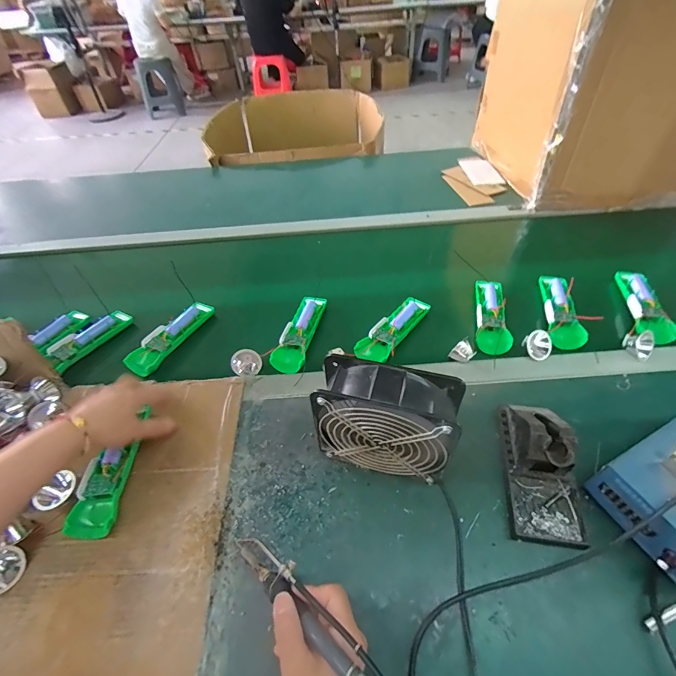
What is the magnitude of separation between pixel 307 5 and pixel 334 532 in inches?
106.24

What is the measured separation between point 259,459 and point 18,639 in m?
0.249

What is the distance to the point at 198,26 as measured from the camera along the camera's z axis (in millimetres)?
2058

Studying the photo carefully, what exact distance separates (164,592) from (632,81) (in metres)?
0.963

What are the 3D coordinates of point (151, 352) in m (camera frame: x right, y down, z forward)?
(-0.266, 0.020, 0.530)

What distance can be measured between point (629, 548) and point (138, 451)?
0.542m

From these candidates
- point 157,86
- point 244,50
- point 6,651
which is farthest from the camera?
point 244,50

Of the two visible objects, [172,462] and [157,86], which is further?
[157,86]

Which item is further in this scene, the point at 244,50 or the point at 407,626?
the point at 244,50

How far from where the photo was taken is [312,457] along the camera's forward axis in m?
0.459

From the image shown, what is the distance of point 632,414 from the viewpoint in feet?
1.563

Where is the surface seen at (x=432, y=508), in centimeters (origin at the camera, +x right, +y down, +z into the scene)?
(10.5, 19.2, 41.6)

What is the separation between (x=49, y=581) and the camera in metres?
0.347

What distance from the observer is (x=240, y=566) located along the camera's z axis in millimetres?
377

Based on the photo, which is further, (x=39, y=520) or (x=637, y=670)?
(x=39, y=520)

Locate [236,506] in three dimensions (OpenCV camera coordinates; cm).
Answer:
(-11.4, 18.8, 41.4)

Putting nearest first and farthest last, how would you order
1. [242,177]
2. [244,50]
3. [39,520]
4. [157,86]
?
1. [39,520]
2. [242,177]
3. [157,86]
4. [244,50]

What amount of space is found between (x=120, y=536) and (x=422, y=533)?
31.5cm

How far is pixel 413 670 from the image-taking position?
324mm

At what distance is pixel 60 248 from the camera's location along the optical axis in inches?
25.86

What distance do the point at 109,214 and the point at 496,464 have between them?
93.7 cm

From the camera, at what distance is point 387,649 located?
334mm

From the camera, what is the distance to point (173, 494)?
1.364ft
